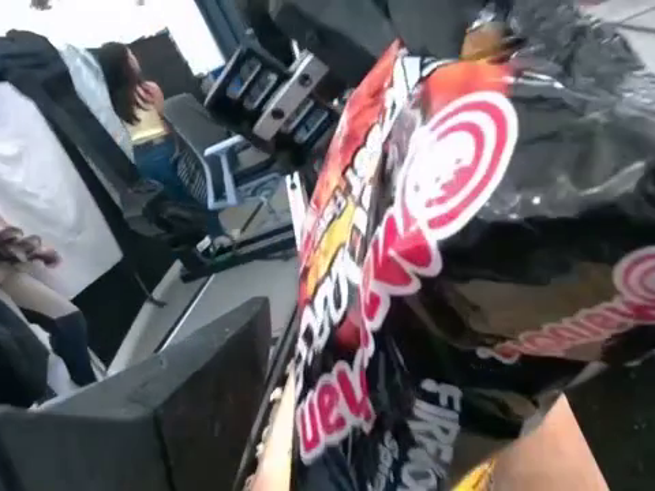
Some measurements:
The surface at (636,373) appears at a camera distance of 0.069 metres.
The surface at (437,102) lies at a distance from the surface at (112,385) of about 0.067 metres.
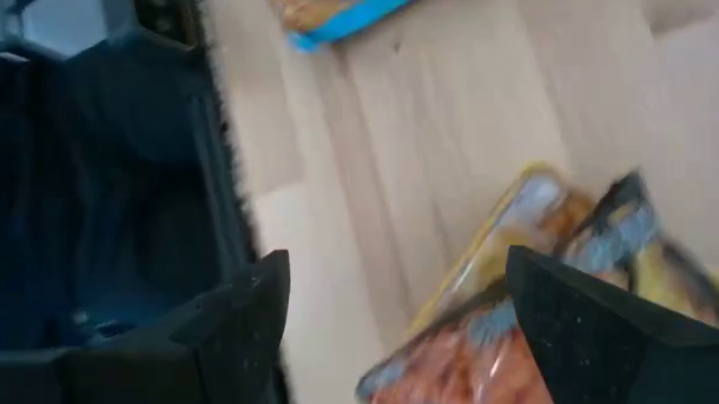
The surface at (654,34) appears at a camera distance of 0.163 metres.
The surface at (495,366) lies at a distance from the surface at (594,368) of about 0.065 metres.
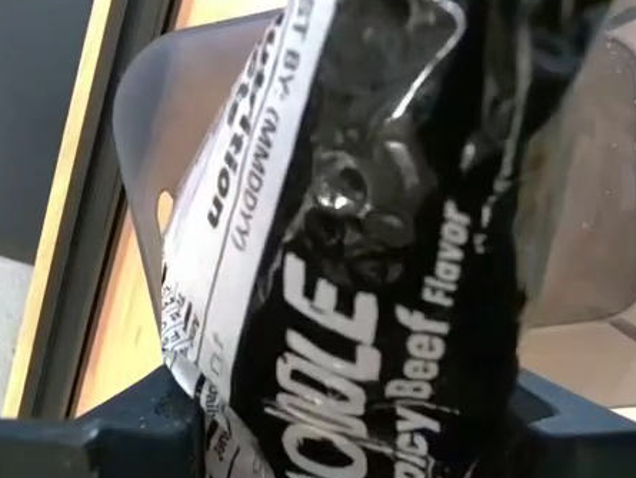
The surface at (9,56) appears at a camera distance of 0.986 metres.
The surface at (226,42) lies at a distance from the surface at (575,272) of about 0.180 metres.
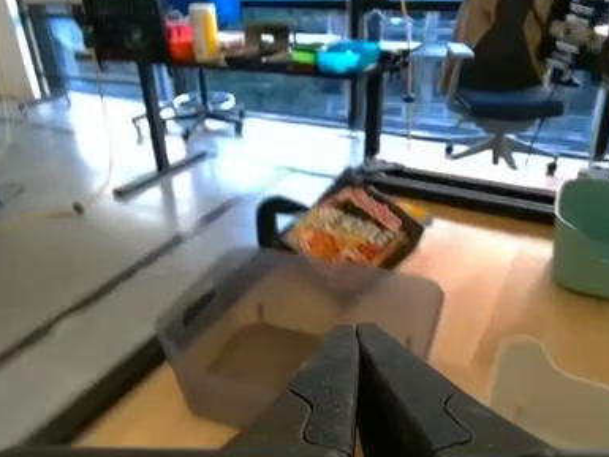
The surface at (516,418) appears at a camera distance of 0.373 metres.
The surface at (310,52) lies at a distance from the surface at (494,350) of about 1.795 metres.
